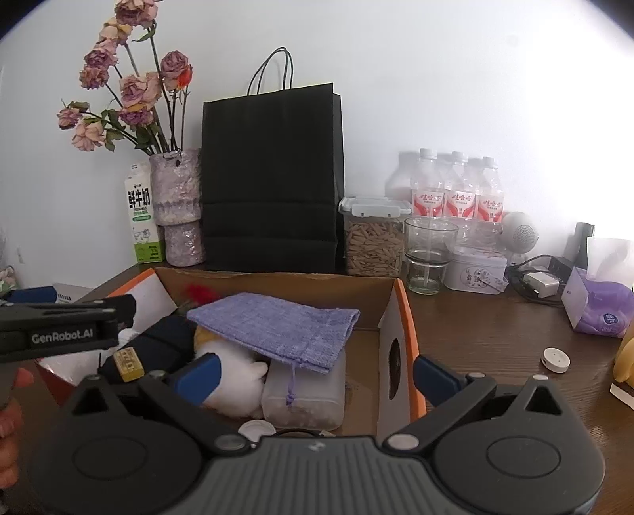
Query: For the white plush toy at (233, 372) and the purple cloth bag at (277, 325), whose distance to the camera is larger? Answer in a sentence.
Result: Between the white plush toy at (233, 372) and the purple cloth bag at (277, 325), the one lying at greater depth is the purple cloth bag.
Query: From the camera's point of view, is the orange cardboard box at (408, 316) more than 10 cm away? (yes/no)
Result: Yes.
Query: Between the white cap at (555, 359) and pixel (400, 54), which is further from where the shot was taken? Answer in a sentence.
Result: In terms of distance to the camera, between pixel (400, 54) and the white cap at (555, 359) the larger belongs to pixel (400, 54).
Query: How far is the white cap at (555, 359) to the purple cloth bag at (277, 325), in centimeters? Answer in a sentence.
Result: The direct distance between the white cap at (555, 359) and the purple cloth bag at (277, 325) works out to 32.6 cm.
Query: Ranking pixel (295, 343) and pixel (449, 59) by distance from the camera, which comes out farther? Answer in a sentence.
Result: Of the two, pixel (295, 343) and pixel (449, 59), the farther is pixel (449, 59).
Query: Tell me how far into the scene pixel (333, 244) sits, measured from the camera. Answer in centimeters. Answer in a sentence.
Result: In this image, the depth of pixel (333, 244) is roughly 48.4 cm.
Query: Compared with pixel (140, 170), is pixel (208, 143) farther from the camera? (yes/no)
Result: No.
